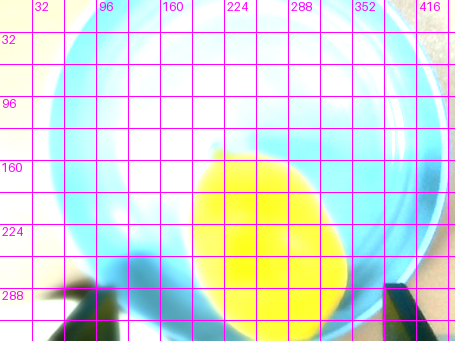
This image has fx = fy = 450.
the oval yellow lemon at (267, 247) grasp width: 6.0 cm
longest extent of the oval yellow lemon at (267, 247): 9.2 cm
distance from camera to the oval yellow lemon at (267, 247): 17.2 cm
